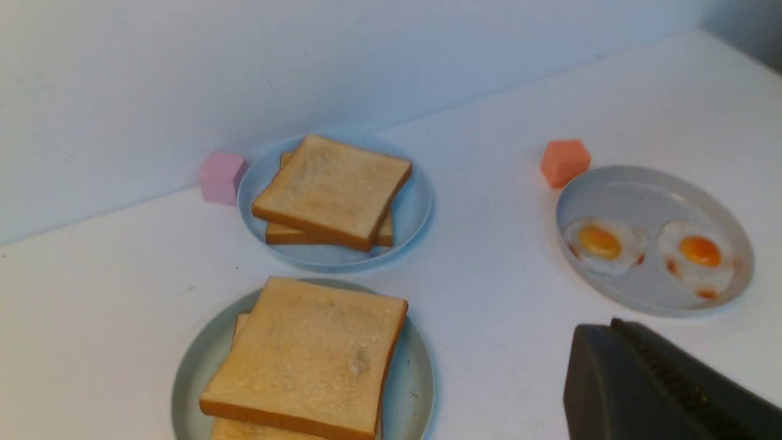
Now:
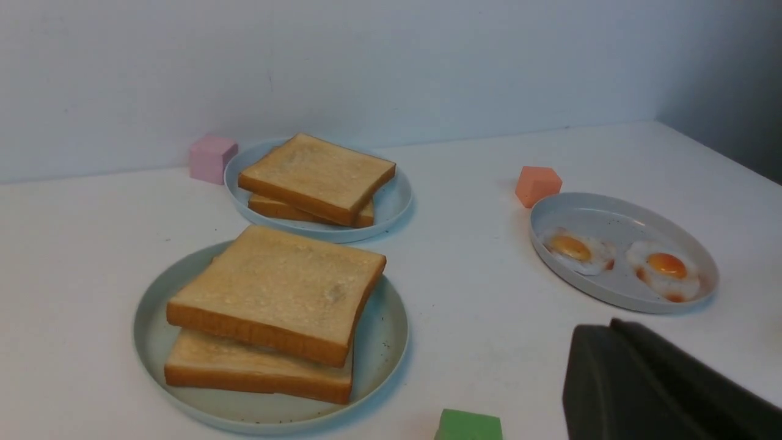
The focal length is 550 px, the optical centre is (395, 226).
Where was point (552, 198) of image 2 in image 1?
[580, 178]
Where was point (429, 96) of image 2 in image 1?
[443, 67]
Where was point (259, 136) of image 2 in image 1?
[267, 141]
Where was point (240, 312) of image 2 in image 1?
[269, 403]
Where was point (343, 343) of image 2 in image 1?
[371, 430]
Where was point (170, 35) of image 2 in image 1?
[158, 63]
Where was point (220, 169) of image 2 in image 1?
[232, 194]
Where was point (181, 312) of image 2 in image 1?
[213, 407]
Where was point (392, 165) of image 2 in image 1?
[408, 164]
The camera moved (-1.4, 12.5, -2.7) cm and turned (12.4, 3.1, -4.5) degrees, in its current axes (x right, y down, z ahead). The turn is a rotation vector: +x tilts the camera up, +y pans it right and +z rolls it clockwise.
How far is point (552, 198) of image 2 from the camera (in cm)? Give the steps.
Match in image 1: (580, 178)
Lens distortion: small
Without the rotation = (580, 178) rotated by (-12.4, -3.1, 4.5) degrees = (547, 311)
Parallax in y = 311 - 198 = 113 px
Pixels from centre = 311 - 226 = 85 px
Depth = (focal length × move down - pixels from centre × move ahead) / parallax = (550 × 12.5 - 85 × (-2.7)) / 113 = (6875 - (-229.5)) / 113 = 7104.5 / 113 = 62.9 cm
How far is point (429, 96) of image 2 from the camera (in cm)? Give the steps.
Match in image 1: (443, 67)
Lens distortion: small
Without the rotation = (443, 67) rotated by (-12.4, -3.1, 4.5) degrees = (419, 193)
Parallax in y = 193 - 96 = 97 px
Pixels from centre = 193 - 226 = -33 px
Depth = (focal length × move down - pixels from centre × move ahead) / parallax = (550 × 12.5 - (-33) × (-2.7)) / 97 = (6875 - 89.1) / 97 = 6785.9 / 97 = 70.0 cm
